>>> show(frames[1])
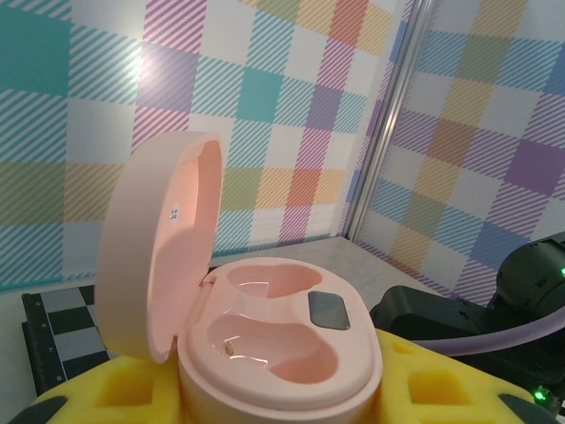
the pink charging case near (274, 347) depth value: 73 millimeters
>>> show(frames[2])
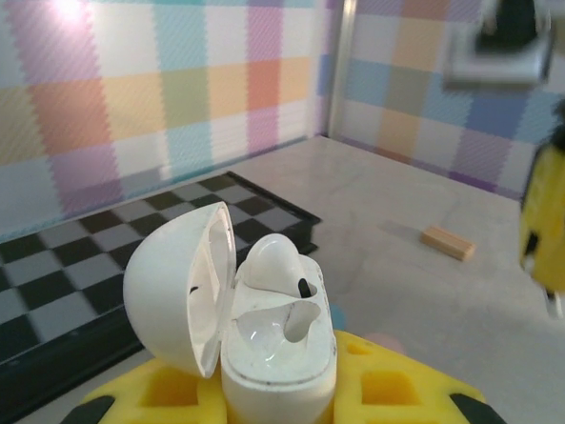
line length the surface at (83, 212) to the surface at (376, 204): 438 millimeters
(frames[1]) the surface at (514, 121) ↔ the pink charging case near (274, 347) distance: 831 millimeters
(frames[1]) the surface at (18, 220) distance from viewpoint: 488 millimeters
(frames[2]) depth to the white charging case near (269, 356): 61 millimeters
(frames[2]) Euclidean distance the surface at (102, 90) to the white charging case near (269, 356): 532 millimeters
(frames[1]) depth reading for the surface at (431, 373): 68 millimeters
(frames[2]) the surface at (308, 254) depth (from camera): 456 millimeters
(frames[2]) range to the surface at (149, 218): 427 millimeters
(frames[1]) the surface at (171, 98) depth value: 562 millimeters
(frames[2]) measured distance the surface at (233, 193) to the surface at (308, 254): 127 millimeters
